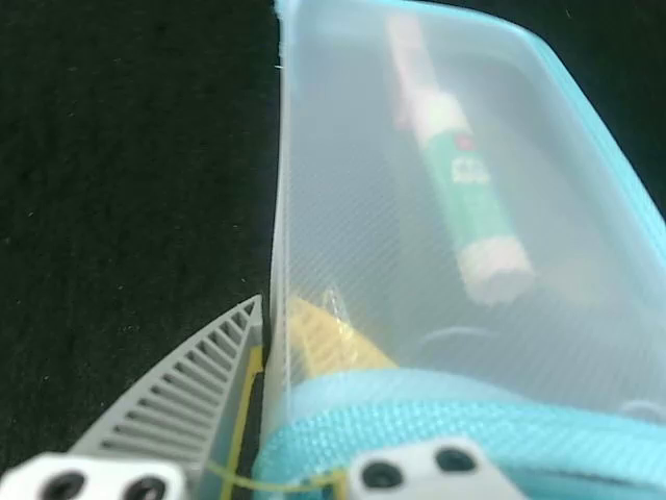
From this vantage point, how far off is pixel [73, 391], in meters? I'd estimate 0.192 m.
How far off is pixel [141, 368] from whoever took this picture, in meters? Pixel [141, 368] sits about 0.195 m away.
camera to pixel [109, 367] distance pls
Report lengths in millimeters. Approximately 195 mm.
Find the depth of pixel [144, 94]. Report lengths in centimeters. Somewhere near 21.9 cm.
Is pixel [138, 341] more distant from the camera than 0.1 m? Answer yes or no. Yes
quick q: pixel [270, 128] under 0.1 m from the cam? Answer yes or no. No
